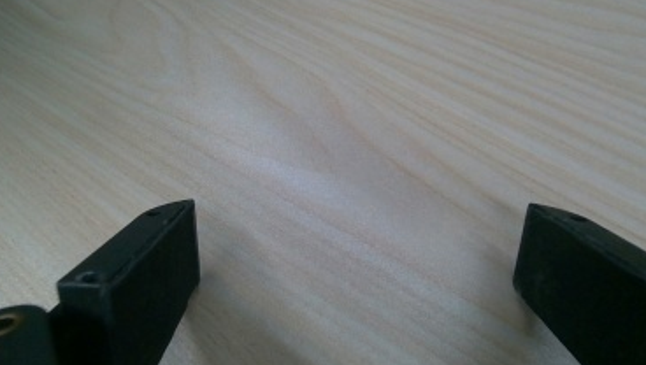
**What is the distance between the surface at <295, 167> and the surface at <95, 146>, measured point to point in m? Answer in a sentence.**
The actual distance between the surface at <295, 167> and the surface at <95, 146> is close to 0.067 m.

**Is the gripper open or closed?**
The gripper is open.

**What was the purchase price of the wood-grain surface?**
The photo cannot show that.

**Where along the depth axis is the table located at <316, 113>, counting from the camera in m? Answer in a sentence.**
By my estimate, the table located at <316, 113> is 0.132 m from the camera.

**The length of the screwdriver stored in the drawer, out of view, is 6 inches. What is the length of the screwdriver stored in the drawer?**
The screwdriver is stated to be 6 inches long.

**Give the depth of the surface at <234, 32> relative to the camera. Report lengths in m. Answer in a sentence.**
The camera sees the surface at <234, 32> at a depth of 0.152 m.

**Give me the range from the camera to the surface at <6, 93>. Report lengths in m. Answer in a sentence.**
The distance between the lens and the surface at <6, 93> is 0.135 m.

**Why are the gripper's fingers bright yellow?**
They are black, not yellow.

